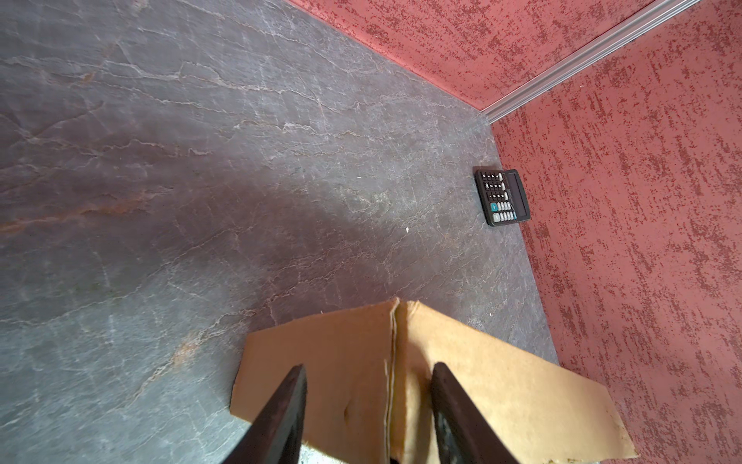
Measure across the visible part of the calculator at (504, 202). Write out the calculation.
Physical size ≈ 11.7 cm
Edges: (495, 170), (510, 223)
Apparent size = √((510 − 495)² + (223 − 170)²) = 55 px
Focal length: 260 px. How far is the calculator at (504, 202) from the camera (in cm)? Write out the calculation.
Depth = focal length × physical size ÷ apparent size = 260 × 11.7 ÷ 55 = 55.3 cm
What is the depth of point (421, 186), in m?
0.419
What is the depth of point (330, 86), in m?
0.337
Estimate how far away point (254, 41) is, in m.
0.277
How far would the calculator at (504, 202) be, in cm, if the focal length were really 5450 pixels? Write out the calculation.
Depth = focal length × physical size ÷ apparent size = 5450 × 11.7 ÷ 55 = 1159.4 cm
